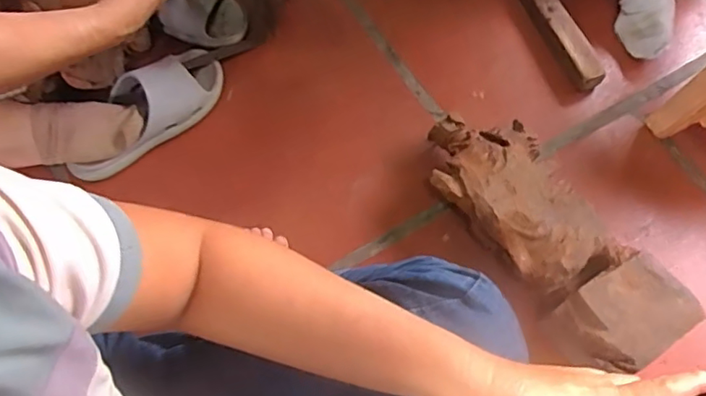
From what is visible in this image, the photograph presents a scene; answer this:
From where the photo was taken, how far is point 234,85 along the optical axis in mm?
840

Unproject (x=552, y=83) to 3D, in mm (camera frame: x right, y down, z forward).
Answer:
(295, -169, 839)

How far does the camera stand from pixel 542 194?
2.264 ft

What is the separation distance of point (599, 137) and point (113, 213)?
72.7cm

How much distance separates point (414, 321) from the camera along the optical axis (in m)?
0.351

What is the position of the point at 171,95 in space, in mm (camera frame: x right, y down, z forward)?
(-249, -141, 776)

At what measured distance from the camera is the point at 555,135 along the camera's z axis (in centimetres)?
84.5

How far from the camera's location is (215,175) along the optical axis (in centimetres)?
78.7

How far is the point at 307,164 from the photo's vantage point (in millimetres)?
810

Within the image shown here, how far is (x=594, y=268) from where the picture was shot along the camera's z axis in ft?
2.147

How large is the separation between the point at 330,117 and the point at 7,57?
0.437 metres

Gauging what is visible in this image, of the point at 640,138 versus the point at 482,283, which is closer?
the point at 482,283

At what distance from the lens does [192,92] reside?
79.6 cm

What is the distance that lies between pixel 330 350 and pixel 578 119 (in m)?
0.651

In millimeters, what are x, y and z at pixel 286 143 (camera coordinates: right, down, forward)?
(-96, -79, 818)

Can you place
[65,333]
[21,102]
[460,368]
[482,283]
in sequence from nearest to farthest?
[65,333] → [460,368] → [482,283] → [21,102]

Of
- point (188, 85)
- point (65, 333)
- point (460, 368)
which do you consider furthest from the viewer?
point (188, 85)

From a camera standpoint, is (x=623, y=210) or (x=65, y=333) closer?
(x=65, y=333)

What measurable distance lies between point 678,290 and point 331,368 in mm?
457

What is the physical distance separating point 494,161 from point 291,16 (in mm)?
421

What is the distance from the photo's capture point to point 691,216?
775mm

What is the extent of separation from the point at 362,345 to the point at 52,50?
15.79 inches
